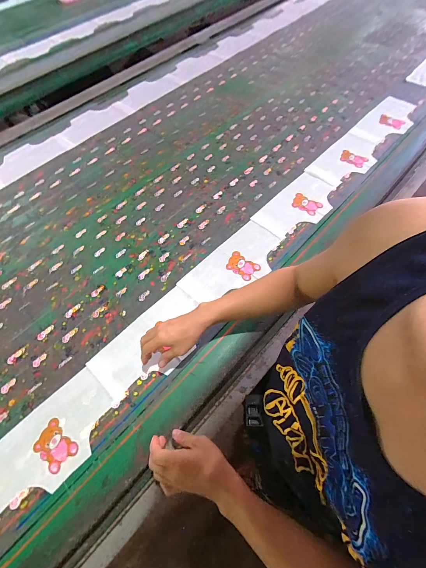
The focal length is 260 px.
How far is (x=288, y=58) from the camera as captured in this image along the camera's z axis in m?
1.20

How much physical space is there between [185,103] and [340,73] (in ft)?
2.27

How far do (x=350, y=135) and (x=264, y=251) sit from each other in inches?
23.05

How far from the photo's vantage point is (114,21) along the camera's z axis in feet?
4.63

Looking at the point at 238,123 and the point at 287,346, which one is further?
the point at 238,123

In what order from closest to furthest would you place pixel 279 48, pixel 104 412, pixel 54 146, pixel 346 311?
pixel 346 311 → pixel 104 412 → pixel 54 146 → pixel 279 48

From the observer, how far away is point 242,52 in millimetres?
1253

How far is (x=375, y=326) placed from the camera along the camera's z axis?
0.26 metres

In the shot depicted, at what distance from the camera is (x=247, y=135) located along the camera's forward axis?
37.20 inches

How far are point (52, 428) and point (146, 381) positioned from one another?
0.20 metres

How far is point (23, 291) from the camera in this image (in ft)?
2.24

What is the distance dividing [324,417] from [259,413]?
18.6cm

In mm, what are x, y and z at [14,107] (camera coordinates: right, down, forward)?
(-1103, -980, 1442)

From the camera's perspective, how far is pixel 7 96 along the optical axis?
139.3 cm

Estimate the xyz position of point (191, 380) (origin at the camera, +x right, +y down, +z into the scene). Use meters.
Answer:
(-0.047, 0.209, 0.562)

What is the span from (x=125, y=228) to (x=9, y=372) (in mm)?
450

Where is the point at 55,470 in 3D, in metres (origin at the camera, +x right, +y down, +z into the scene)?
(-0.298, 0.353, 0.491)

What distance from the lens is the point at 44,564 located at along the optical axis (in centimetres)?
43.8

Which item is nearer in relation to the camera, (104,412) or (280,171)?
(104,412)

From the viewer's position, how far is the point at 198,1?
1919 mm

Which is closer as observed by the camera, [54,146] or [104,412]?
[104,412]

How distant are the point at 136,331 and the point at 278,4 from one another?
7.288ft

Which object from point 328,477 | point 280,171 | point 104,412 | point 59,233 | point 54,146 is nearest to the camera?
point 328,477
